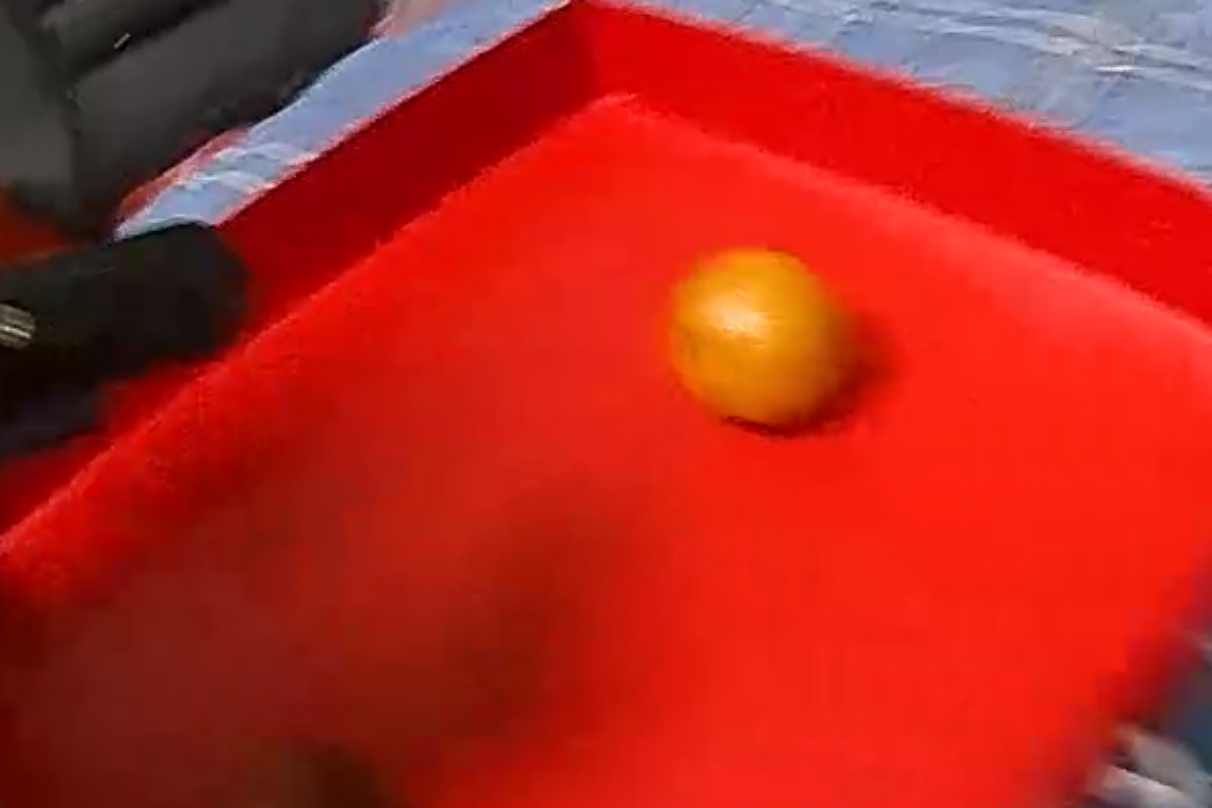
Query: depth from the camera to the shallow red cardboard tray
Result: The depth is 210 millimetres.
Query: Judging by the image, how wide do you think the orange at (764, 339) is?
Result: Around 35 millimetres, I'd say.
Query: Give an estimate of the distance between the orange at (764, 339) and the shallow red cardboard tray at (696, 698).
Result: Around 68 millimetres.
